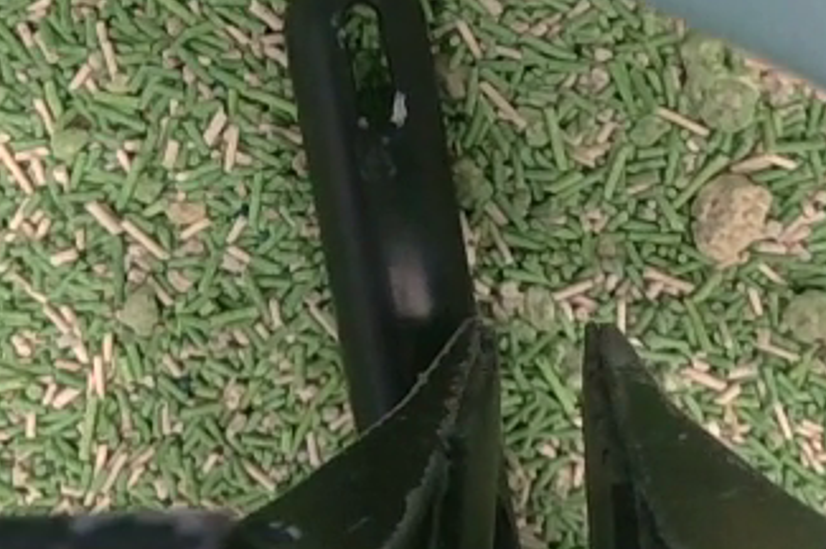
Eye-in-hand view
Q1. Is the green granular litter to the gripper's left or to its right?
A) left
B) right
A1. A)

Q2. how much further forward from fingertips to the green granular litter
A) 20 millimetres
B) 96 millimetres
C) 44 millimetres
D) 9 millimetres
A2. A)

